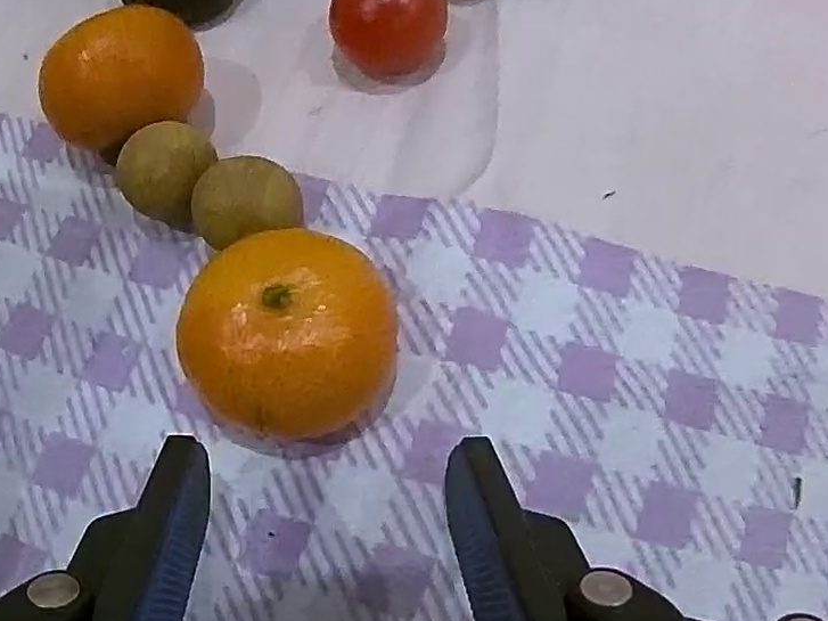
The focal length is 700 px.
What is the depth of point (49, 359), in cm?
15.7
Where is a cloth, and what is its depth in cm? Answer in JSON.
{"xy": [795, 86], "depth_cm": 17.5}
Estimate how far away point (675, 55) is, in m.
0.182
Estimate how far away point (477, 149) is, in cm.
17.2
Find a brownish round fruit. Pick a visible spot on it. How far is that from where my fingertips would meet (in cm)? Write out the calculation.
Where the fingertips would meet: pixel (335, 469), depth ≈ 12.9 cm
Brownish round fruit: pixel (245, 194), depth ≈ 14.6 cm
Ahead = object depth - fingertip depth = 14.6 - 12.9 = 1.7 cm
Right of the fingertips ≈ -1.9 cm
Down from the fingertips ≈ -5.4 cm
Total distance = sqrt(ahead^2 + right^2 + down^2) = sqrt(1.7^2 + (-1.9)^2 + (-5.4)^2) = 6.0 cm
